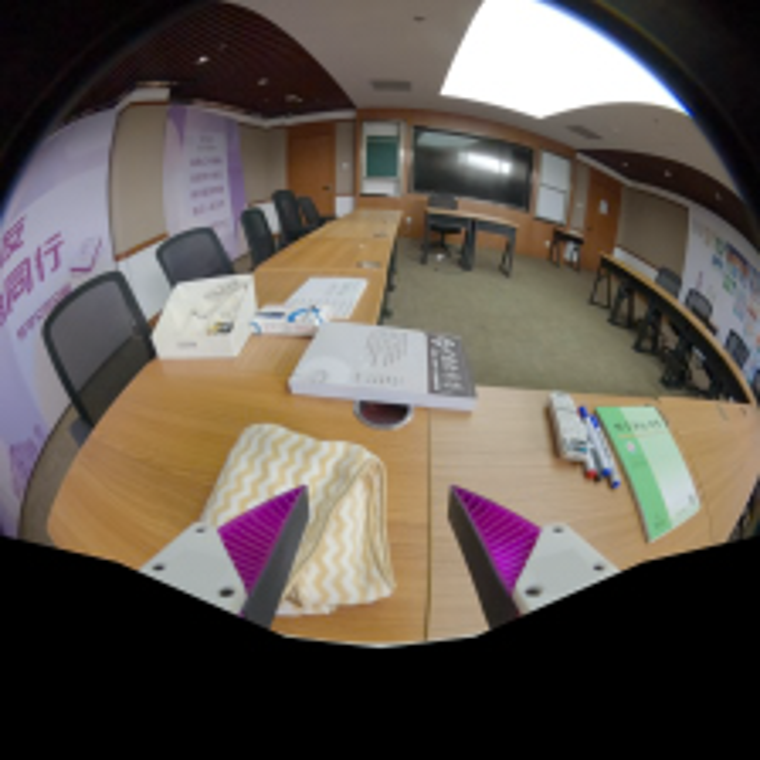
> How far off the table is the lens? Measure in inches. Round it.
12
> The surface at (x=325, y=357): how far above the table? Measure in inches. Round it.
1
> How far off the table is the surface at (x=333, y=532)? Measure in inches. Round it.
1
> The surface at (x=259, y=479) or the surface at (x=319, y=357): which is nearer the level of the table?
surface at (x=319, y=357)
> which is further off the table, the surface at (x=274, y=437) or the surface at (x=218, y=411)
surface at (x=274, y=437)
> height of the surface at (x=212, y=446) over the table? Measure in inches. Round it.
0
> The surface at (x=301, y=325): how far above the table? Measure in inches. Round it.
1
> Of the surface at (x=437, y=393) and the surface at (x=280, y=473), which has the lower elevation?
surface at (x=437, y=393)
